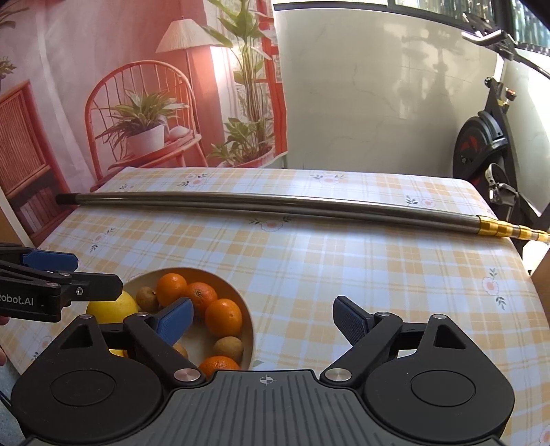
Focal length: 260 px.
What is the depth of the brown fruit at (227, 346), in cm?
23.4
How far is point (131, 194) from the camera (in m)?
0.470
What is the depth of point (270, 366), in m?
0.221
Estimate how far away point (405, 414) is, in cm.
3.8
